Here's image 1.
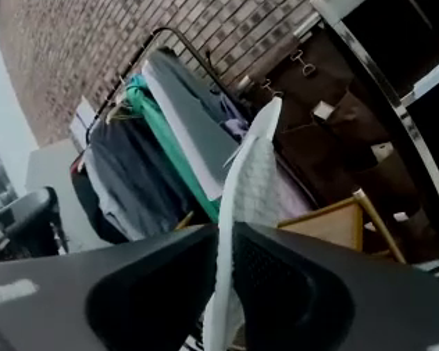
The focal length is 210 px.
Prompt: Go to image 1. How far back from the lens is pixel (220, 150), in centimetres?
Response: The camera depth at pixel (220, 150) is 61.2 cm.

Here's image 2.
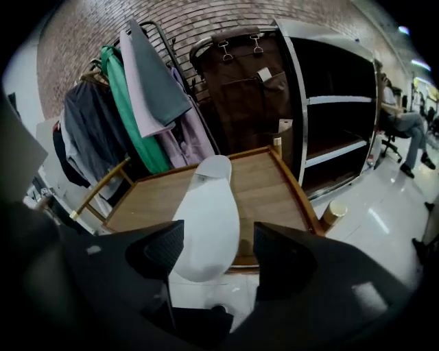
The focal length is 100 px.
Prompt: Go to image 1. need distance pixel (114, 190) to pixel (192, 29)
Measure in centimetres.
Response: Pixel (192, 29) lies at a distance from pixel (114, 190) of about 87.5 cm.

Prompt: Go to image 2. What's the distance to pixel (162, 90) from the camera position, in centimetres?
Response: Seen from the camera, pixel (162, 90) lies at a depth of 23.8 cm.

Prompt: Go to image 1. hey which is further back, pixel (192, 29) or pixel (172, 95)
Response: Of the pair pixel (192, 29) and pixel (172, 95), the one farther out is pixel (192, 29).

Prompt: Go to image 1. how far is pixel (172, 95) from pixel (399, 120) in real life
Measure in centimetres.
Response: Pixel (399, 120) and pixel (172, 95) sit about 62.4 cm from each other.

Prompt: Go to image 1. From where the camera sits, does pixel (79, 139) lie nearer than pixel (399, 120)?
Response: No

